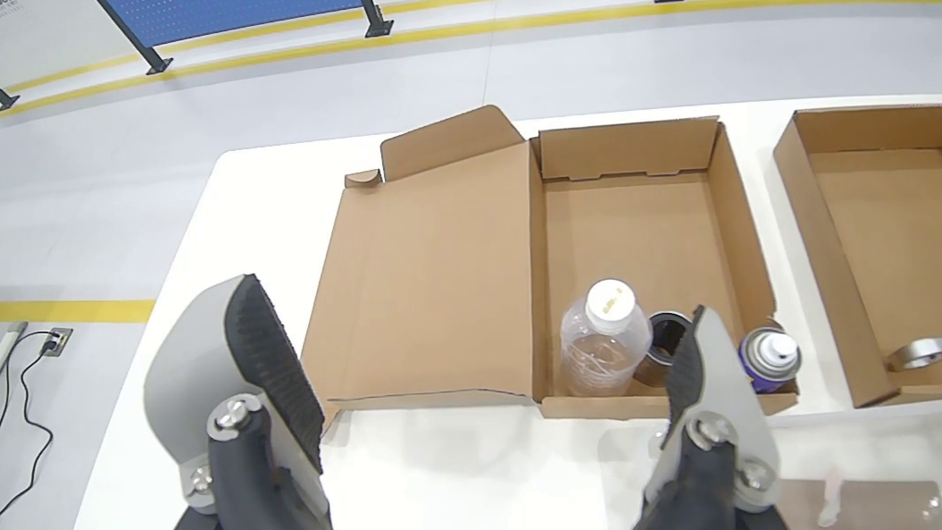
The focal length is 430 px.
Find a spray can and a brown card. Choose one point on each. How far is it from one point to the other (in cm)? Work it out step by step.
Spray can: at (769, 354), depth ≈ 31.6 cm
Brown card: at (874, 517), depth ≈ 34.0 cm
Gap across the image ≈ 18.4 cm
Depth gap = 34.0 - 31.6 = 2.4 cm
Total distance = √(gap across the image² + depth gap²) = √(18.4² + 2.4²) = 18.6 cm
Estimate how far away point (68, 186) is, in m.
2.034
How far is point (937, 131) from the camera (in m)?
0.464
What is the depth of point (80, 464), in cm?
129.6
